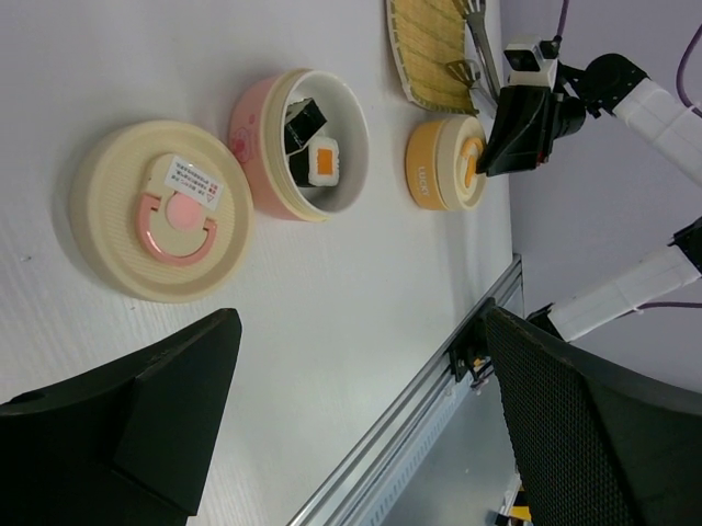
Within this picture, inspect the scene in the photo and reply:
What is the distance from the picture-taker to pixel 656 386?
3.20 inches

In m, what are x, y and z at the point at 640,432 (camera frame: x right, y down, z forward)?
(0.044, 0.026, 0.066)

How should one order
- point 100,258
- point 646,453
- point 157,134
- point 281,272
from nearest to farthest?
point 646,453, point 100,258, point 157,134, point 281,272

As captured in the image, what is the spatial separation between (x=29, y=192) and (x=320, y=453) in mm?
338

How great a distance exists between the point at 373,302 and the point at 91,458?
426mm

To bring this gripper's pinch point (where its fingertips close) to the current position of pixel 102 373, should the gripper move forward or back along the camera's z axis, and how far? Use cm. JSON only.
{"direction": "back", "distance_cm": 5.9}

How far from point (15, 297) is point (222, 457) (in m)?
0.188

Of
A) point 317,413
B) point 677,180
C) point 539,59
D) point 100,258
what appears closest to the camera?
point 100,258

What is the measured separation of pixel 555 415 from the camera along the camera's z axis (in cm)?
9.6

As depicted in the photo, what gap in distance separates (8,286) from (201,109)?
0.160m

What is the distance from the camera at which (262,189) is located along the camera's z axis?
308 mm

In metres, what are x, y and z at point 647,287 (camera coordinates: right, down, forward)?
(0.389, 0.032, 0.566)

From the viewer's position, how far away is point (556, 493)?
0.313 ft

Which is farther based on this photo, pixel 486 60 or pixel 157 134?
pixel 486 60

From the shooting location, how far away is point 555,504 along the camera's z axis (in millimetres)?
96

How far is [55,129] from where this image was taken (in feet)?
0.743

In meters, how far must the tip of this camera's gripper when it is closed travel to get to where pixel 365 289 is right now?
0.328

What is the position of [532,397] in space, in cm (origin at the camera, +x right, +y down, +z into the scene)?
(4.5, 3.4, 10.9)

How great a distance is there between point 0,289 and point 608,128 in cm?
90.2

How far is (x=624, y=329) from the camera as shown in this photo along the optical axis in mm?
918

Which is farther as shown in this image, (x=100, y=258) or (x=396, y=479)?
(x=396, y=479)

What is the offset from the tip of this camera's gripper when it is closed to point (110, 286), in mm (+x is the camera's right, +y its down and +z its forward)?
(-147, -6, 103)

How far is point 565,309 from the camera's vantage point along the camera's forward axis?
633 mm

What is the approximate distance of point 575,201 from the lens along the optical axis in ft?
2.832

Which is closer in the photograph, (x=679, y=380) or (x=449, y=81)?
(x=449, y=81)

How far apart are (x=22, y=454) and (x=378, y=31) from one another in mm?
501

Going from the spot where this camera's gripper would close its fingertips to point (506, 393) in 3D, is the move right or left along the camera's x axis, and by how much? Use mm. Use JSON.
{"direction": "right", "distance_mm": 45}
